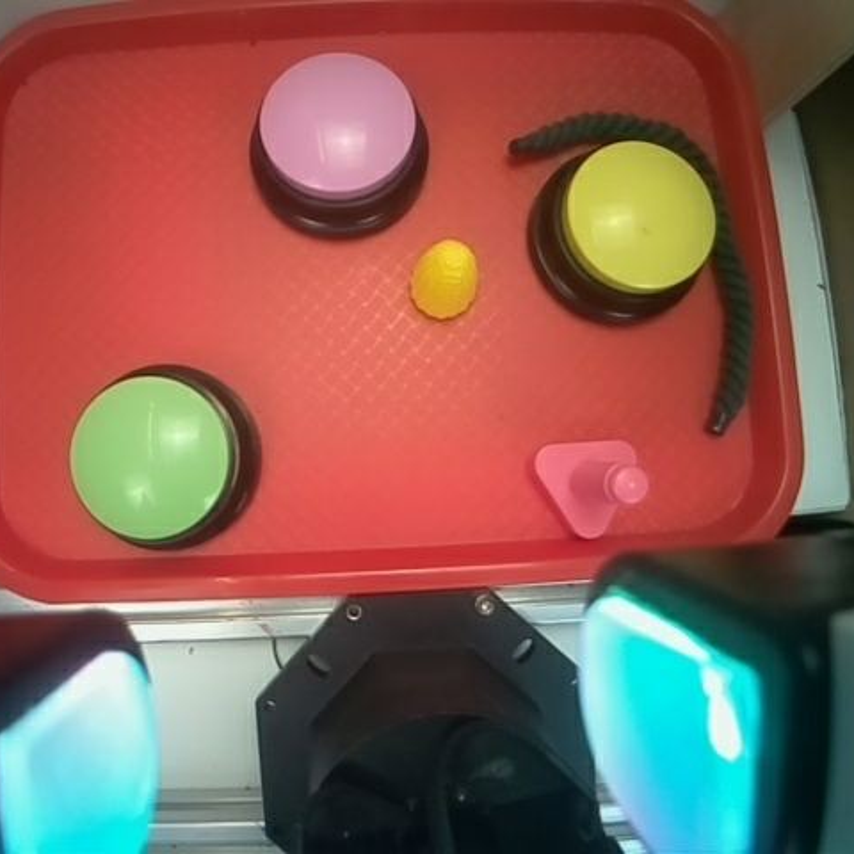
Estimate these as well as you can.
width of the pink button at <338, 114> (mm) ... 70
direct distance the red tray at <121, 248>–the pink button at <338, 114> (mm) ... 125
